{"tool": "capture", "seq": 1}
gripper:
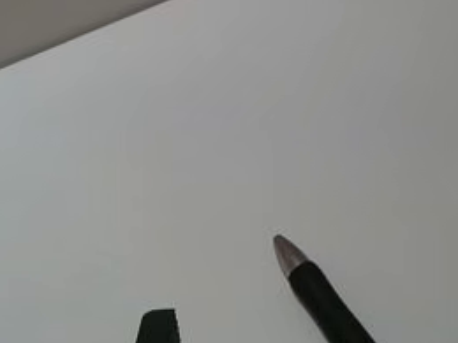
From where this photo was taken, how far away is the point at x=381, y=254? The estimated depth of the point at x=381, y=254 from the camera is 25.6 cm.
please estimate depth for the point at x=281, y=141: The z-distance from the camera to the point at x=281, y=141 is 28.5 cm.
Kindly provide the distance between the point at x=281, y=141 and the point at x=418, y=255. In the real scene, the point at x=281, y=141 and the point at x=418, y=255 are separated by 7.2 cm, point to point.
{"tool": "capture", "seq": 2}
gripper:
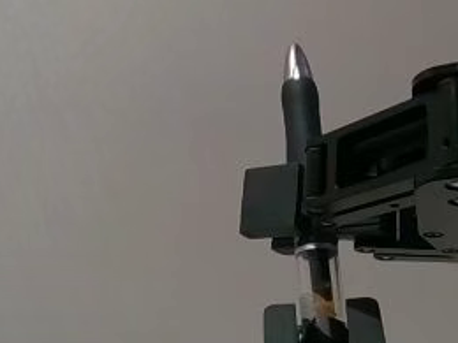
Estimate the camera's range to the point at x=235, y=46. The point at x=235, y=46 has a depth from the camera of 39.3 cm.
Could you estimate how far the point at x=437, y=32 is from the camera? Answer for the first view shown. The point at x=437, y=32 has a depth from the camera of 30.2 cm.
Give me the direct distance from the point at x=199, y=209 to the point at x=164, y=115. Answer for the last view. A string stretched from the point at x=199, y=209 to the point at x=164, y=115 would measure 5.6 cm.
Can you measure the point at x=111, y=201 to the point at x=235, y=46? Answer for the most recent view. The distance of the point at x=111, y=201 from the point at x=235, y=46 is about 11.0 cm.
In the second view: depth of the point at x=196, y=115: From the lens, the point at x=196, y=115 is about 38.7 cm away.
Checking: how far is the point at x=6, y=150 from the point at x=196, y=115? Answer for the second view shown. The vector from the point at x=6, y=150 to the point at x=196, y=115 has a length of 10.0 cm.
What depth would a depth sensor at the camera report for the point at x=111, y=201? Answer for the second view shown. The picture puts the point at x=111, y=201 at a depth of 37.1 cm.
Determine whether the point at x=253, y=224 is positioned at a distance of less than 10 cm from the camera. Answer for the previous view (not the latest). no
